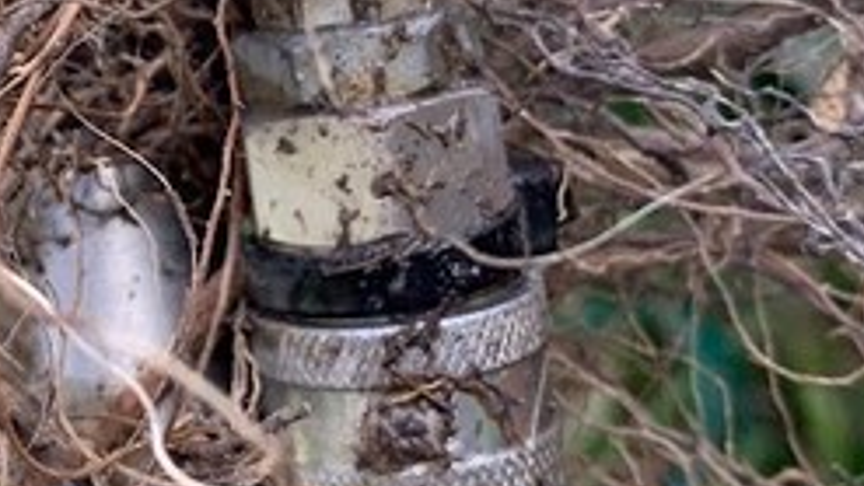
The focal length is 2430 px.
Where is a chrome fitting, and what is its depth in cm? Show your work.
Location: (414, 417)
Edge pixels: (267, 421), (550, 414)
Apparent size = sqrt((550 - 267)**2 + (421 - 414)**2) = 283 px
Actual size ~ 2.8 cm
Depth = focal length * actual size / apparent size = 2430 * 2.8 / 283 = 24.0 cm
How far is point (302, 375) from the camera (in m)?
0.243
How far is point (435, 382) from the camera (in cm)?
23.9
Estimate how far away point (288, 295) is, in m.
0.244
